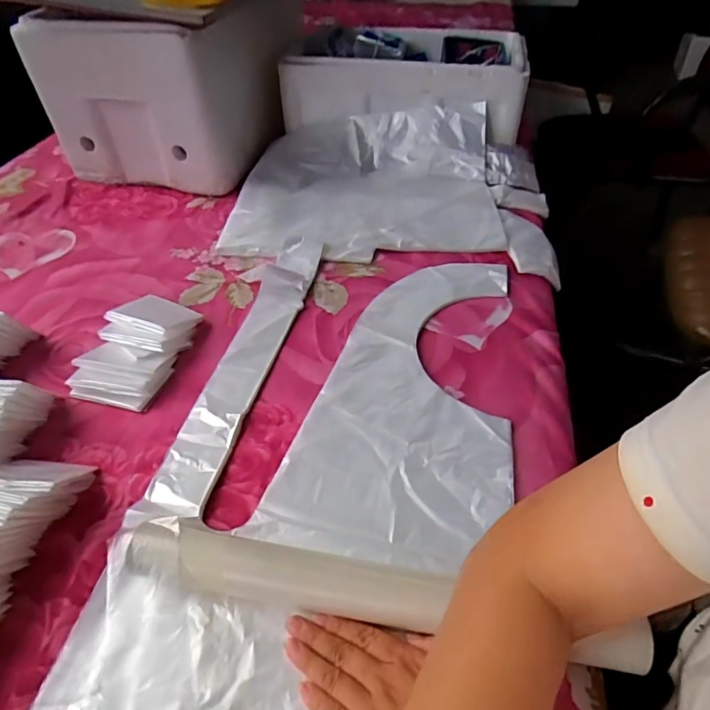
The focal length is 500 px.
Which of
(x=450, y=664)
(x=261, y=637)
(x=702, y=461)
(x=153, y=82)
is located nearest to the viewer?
(x=702, y=461)

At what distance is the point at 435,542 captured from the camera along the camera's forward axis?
39.7cm

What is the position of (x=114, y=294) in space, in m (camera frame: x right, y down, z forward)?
(-0.300, -0.076, 0.623)

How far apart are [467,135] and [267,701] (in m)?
0.778

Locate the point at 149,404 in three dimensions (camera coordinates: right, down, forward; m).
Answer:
(-0.207, 0.050, 0.504)

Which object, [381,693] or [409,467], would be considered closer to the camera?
[381,693]

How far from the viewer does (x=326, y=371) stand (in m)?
0.538

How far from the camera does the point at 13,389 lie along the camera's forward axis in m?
0.448

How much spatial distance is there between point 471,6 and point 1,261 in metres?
1.970

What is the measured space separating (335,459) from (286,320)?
195mm

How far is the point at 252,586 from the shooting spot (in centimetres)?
35.6

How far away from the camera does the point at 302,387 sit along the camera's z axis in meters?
0.521

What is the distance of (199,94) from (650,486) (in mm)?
723

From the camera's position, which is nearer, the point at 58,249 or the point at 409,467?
the point at 409,467

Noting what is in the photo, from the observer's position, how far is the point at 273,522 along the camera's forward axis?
409mm

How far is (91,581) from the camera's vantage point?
37.9 centimetres

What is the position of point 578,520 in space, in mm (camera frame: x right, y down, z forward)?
(111, 83, 250)

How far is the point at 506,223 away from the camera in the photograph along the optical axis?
71.3cm

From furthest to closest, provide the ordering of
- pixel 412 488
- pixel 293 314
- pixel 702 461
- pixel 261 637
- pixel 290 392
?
pixel 293 314
pixel 290 392
pixel 412 488
pixel 261 637
pixel 702 461

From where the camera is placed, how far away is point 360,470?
44.8 cm

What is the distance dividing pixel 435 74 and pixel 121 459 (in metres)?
0.696

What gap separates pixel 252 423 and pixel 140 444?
105 mm

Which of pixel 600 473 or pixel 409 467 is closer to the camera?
pixel 600 473
